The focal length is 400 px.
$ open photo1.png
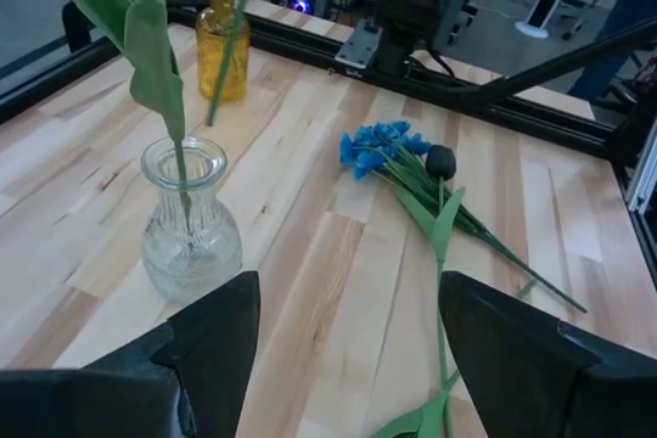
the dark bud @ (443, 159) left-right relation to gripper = Right.
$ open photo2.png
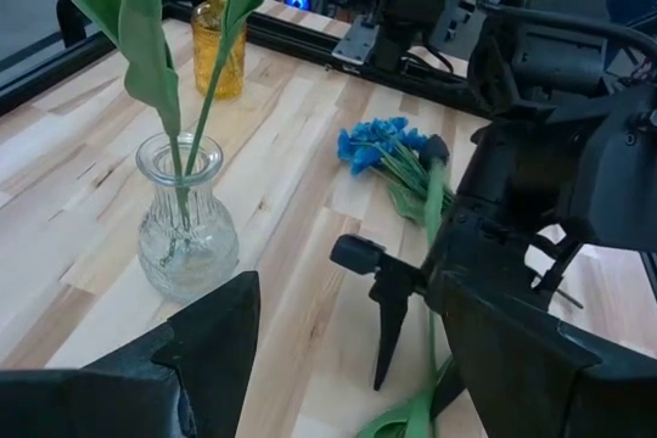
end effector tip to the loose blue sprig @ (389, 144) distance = 381 mm.
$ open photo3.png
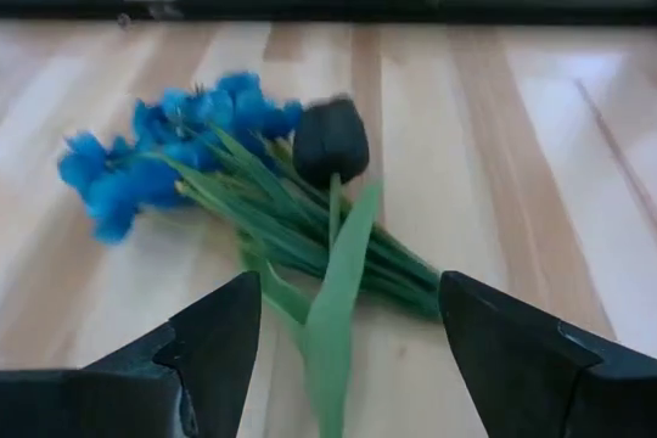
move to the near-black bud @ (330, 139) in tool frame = 3 mm to the left; 30 mm up; 83 mm forward.
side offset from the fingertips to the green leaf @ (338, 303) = 1 mm to the left.
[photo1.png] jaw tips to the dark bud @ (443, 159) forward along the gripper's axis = 353 mm.
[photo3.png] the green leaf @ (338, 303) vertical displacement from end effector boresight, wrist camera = 23 mm down.
